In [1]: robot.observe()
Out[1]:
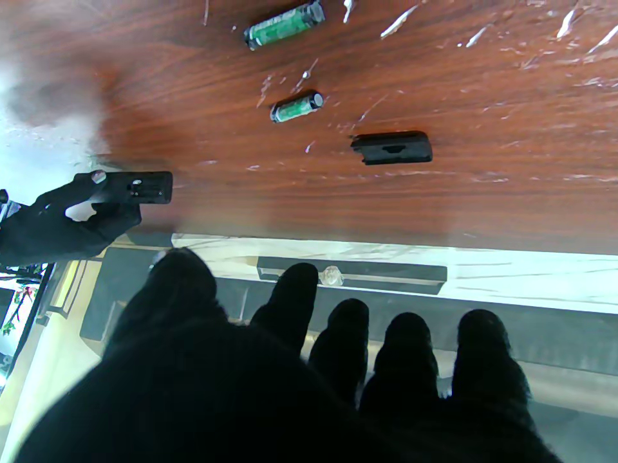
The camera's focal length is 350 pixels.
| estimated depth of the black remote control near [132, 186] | 37.3 cm |
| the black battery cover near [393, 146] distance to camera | 25.7 cm |
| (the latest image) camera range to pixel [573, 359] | 46.5 cm |
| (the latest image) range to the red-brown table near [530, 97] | 19.4 cm |
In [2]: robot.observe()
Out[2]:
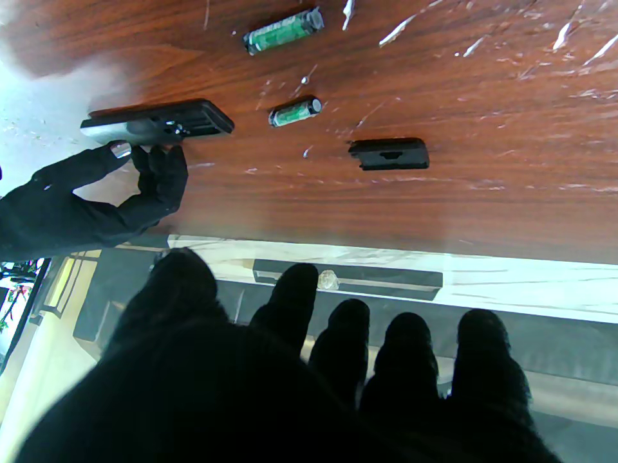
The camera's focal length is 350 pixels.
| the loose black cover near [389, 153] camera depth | 25.9 cm |
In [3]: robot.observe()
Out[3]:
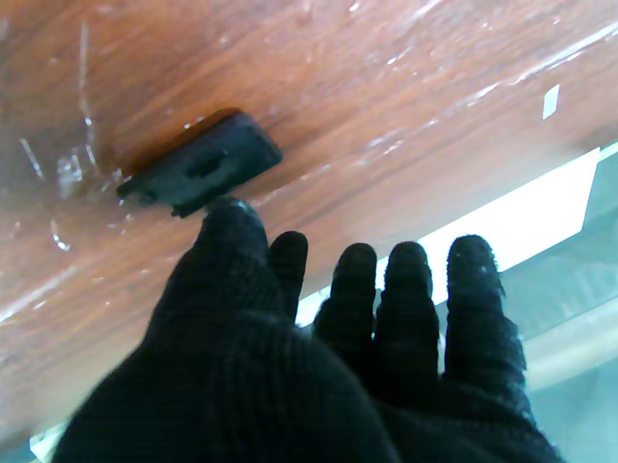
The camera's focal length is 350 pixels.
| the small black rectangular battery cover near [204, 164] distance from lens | 14.0 cm |
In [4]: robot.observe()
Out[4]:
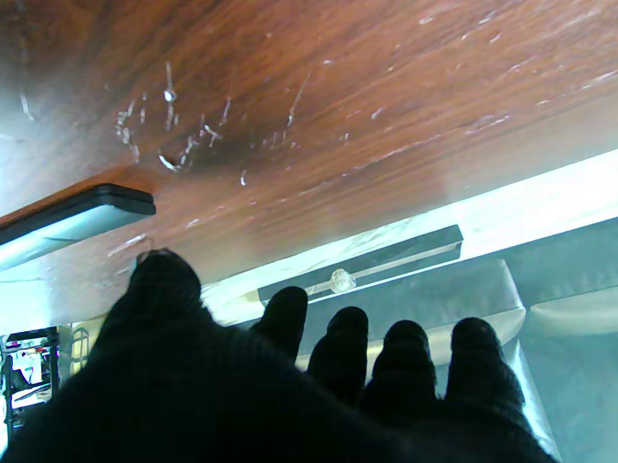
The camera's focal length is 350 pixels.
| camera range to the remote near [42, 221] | 18.1 cm |
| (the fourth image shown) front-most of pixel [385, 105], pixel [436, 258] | Pixel [385, 105] |
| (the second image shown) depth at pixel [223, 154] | 30.3 cm |
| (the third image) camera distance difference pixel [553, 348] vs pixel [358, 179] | 17.7 cm |
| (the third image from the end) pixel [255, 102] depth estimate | 23.0 cm |
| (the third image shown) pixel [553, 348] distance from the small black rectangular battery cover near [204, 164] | 43.2 cm |
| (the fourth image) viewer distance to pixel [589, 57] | 17.1 cm |
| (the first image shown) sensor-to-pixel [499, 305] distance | 51.1 cm |
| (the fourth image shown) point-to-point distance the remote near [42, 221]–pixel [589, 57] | 28.8 cm |
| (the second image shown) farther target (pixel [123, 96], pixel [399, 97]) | Pixel [123, 96] |
